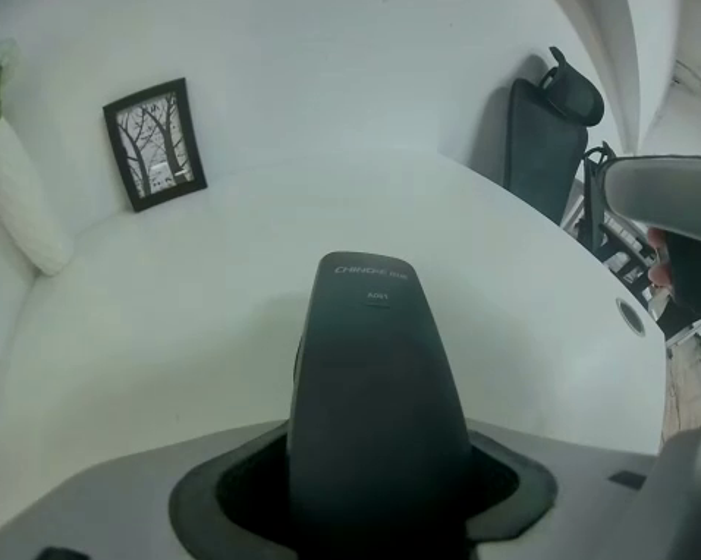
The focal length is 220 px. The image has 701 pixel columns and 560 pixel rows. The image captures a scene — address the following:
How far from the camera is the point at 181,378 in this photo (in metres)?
0.11

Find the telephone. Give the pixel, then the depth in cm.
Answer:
(374, 392), 7.7 cm

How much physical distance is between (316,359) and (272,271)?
11.2 centimetres

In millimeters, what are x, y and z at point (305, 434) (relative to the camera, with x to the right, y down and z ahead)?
(-16, 52, 64)

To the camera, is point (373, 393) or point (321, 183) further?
point (321, 183)

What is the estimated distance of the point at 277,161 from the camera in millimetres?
342

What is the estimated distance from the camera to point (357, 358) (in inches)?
3.42

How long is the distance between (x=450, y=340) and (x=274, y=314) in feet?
0.41

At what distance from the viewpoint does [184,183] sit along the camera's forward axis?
0.26 metres

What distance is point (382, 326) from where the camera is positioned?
0.10 metres

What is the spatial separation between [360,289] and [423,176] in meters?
0.32

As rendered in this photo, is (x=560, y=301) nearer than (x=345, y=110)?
Yes

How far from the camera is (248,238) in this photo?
0.21 meters

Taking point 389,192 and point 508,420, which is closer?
point 508,420

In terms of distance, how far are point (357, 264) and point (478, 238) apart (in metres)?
0.19

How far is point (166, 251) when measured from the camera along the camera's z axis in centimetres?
19.1

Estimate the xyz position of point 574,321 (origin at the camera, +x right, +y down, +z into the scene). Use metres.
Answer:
(0.229, 0.035, 0.161)

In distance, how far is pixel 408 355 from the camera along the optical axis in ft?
0.29
